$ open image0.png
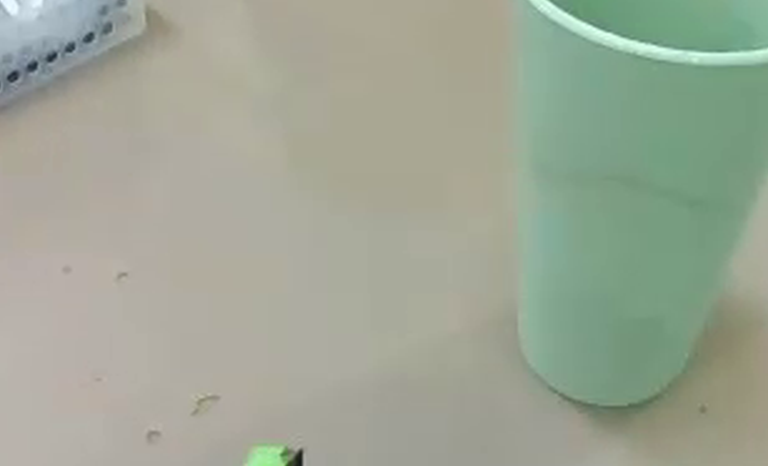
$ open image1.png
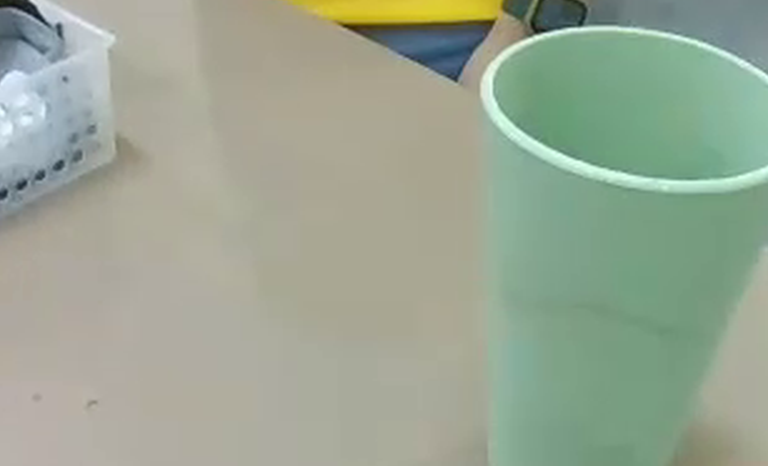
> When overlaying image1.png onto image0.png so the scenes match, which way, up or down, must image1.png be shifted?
Up
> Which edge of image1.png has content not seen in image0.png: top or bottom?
Top
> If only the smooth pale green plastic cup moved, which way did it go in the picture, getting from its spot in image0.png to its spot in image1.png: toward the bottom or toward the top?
Toward the bottom
